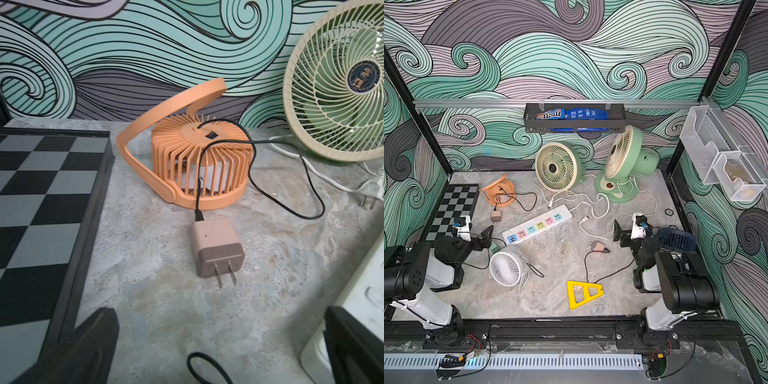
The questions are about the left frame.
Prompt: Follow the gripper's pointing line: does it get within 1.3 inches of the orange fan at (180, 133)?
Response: No.

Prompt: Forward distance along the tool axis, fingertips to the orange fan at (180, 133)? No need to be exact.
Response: 20 centimeters in the pointing direction.

